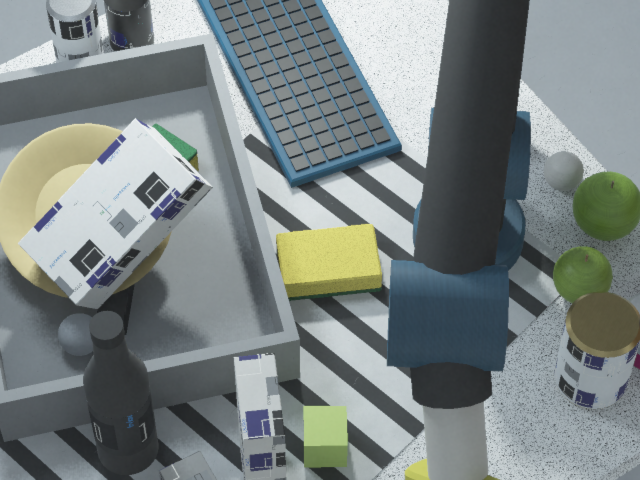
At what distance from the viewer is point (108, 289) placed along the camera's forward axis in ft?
6.149

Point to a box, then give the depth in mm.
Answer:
(260, 418), 1653 mm

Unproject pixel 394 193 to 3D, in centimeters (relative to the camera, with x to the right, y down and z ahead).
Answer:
(8.0, -5.0, 201.4)

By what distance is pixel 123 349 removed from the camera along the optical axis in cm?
167.2

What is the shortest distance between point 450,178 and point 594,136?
1448mm

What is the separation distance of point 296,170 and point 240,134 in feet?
0.271

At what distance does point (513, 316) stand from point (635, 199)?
176 millimetres

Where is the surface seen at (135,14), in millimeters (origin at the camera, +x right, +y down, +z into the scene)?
(-203, -248, 2064)

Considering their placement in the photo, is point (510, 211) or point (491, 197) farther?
point (510, 211)

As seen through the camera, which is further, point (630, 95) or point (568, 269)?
point (630, 95)

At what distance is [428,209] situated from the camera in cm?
156.6

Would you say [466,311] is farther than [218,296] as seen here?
No

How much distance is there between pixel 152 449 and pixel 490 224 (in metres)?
0.452

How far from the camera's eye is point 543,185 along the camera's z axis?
2.022 m

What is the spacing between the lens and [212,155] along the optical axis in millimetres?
2038

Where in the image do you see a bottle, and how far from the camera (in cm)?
(119,399), 170.7 cm

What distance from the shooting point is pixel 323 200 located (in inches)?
79.09

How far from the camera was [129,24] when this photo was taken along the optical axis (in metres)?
2.074

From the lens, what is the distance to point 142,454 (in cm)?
180.3
